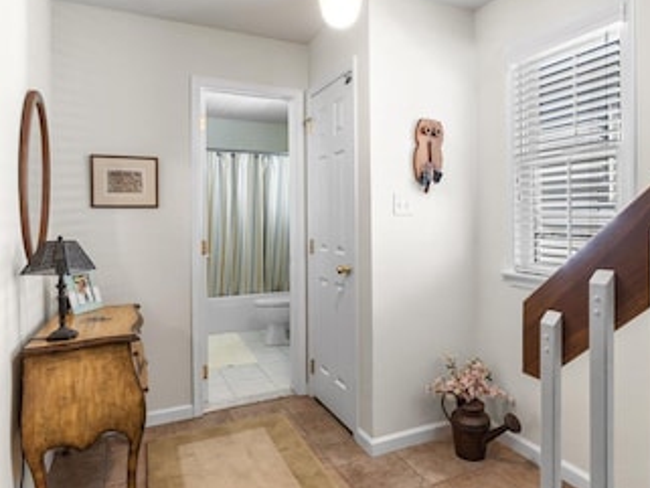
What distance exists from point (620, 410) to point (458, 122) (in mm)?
1582

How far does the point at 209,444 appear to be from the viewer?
278 centimetres

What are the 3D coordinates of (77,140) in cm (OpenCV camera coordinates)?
(-136, -58, 282)

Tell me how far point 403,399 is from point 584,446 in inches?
34.1

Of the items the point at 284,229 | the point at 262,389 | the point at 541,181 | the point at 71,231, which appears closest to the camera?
the point at 541,181

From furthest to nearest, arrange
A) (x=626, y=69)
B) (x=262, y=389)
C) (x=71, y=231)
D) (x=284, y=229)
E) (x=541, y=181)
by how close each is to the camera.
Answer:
(x=284, y=229) > (x=262, y=389) > (x=71, y=231) > (x=541, y=181) > (x=626, y=69)

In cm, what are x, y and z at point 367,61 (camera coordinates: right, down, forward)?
(23, -95, 250)

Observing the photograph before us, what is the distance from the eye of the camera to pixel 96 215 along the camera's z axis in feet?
9.46

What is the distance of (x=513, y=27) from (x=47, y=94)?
2.42 metres

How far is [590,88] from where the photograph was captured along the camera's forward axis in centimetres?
209

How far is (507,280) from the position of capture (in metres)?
2.55

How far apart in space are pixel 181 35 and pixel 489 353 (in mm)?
2588

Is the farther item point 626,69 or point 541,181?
point 541,181

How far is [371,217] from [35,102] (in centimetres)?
159

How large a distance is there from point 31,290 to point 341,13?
5.67 ft

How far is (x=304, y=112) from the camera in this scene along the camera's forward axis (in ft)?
11.1

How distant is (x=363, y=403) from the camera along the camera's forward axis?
2690mm

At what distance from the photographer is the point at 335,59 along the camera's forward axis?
290 centimetres

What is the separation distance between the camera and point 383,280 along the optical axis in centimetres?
257

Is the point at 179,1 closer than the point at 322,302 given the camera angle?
Yes

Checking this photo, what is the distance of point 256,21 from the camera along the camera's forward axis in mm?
2954

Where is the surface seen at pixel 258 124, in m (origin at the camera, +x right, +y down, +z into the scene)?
(-0.75, -1.40, 5.75)
